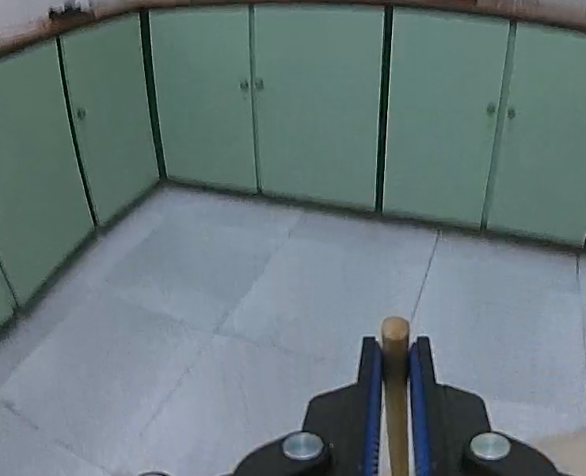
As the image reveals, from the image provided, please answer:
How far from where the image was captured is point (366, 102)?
150.7 centimetres

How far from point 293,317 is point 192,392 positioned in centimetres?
36.4

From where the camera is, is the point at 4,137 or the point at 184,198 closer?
the point at 4,137

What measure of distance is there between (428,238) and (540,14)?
0.838 m

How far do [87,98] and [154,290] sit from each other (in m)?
0.694

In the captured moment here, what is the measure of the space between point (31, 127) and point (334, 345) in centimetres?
110.9

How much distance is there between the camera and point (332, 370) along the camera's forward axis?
1.177 m

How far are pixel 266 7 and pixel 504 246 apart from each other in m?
1.145

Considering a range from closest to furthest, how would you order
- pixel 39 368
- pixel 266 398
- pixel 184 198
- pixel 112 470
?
pixel 112 470, pixel 266 398, pixel 39 368, pixel 184 198

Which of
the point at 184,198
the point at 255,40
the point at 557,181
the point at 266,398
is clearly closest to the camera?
the point at 266,398

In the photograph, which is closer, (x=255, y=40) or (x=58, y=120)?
(x=58, y=120)

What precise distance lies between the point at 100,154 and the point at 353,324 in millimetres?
1076

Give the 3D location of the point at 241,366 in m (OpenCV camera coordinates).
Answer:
(-0.139, 0.323, 1.208)

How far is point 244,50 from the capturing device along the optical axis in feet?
5.198

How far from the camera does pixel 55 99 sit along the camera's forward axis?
54.95 inches

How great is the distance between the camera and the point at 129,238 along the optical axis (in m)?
1.753

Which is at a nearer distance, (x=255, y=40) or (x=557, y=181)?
(x=557, y=181)

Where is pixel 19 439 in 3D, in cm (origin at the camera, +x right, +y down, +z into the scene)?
(-71.3, 48.9, 100.7)

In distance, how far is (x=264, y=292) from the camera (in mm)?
1452

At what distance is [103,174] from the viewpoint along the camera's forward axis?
5.570 ft

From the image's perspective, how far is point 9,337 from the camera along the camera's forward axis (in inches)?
51.86

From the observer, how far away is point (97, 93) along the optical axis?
1.571 m

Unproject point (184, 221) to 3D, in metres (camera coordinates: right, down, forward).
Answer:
(-0.416, -0.062, 1.833)
